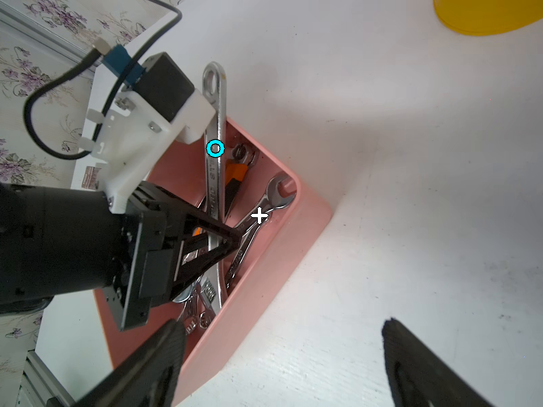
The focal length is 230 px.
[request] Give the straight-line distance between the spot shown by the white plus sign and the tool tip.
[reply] 15 cm
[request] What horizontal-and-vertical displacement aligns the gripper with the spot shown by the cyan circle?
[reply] left 5 cm; up 4 cm
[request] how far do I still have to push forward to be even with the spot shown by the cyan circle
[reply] 12 cm
